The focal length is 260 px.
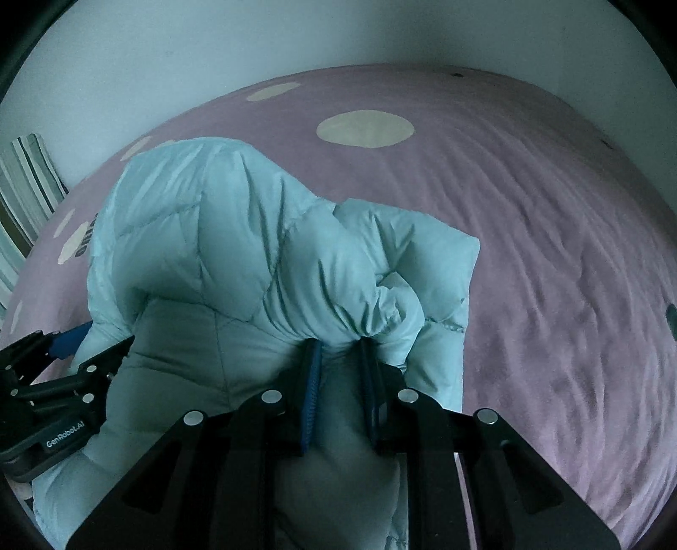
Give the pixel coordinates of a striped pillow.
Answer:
(25,186)

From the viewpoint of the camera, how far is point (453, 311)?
0.10 meters

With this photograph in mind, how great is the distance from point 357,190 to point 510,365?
151 mm

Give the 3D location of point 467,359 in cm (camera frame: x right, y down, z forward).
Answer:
(5.9, 3.7, 10.8)

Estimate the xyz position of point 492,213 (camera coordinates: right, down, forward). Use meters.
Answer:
(0.105, -0.047, 0.154)

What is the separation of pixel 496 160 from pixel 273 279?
8.62 inches

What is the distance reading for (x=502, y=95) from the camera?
0.30m

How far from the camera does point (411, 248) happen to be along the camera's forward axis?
10.6 cm

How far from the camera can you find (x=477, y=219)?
6.00 inches

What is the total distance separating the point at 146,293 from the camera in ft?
0.39

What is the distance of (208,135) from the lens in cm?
31.1

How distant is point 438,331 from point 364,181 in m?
0.13

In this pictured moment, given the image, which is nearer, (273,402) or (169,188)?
(273,402)

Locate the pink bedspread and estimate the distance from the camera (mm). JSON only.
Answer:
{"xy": [550, 237], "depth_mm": 137}

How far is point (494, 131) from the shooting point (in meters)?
0.22

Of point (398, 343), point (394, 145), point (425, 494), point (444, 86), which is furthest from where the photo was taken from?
point (444, 86)

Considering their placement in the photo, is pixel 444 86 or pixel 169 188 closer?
pixel 169 188

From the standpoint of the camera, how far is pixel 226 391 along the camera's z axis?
96 millimetres

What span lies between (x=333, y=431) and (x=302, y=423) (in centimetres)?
2.1
